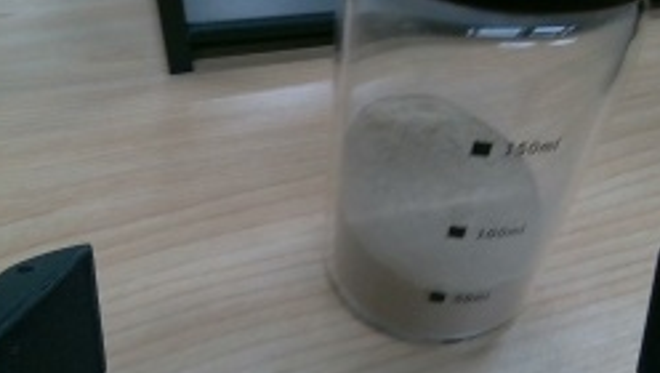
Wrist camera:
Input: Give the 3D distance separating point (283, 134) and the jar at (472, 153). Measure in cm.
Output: 11.4 cm
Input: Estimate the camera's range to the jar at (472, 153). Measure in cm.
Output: 10.8 cm
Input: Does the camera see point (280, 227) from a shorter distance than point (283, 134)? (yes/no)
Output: yes
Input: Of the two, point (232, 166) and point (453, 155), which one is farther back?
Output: point (232, 166)
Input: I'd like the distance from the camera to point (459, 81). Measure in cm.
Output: 10.1 cm
